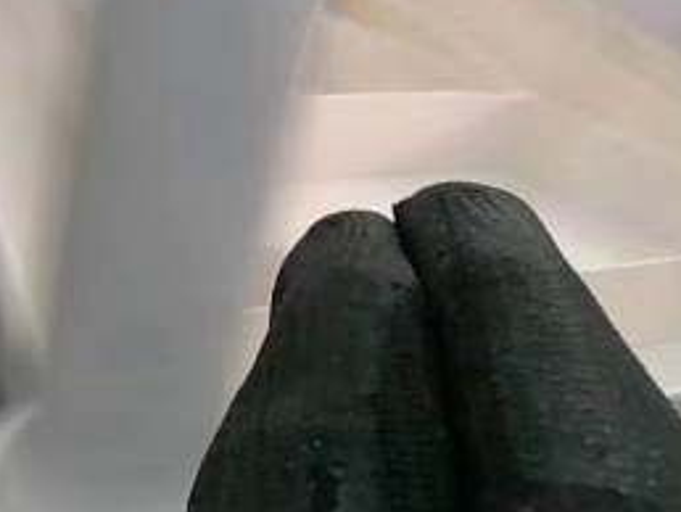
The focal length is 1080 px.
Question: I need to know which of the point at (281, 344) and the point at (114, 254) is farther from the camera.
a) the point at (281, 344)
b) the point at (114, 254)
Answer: b) the point at (114, 254)

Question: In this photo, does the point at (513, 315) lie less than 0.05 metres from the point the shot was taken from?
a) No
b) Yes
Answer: a) No

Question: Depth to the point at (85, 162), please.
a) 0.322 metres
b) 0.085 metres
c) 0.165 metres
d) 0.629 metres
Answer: c) 0.165 metres

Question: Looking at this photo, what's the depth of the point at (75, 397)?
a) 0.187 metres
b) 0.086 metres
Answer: a) 0.187 metres

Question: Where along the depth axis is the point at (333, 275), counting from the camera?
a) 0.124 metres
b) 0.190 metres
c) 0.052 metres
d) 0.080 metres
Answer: d) 0.080 metres

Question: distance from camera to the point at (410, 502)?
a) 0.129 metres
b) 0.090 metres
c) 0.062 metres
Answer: c) 0.062 metres

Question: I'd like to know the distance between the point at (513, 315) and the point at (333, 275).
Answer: 0.015 metres

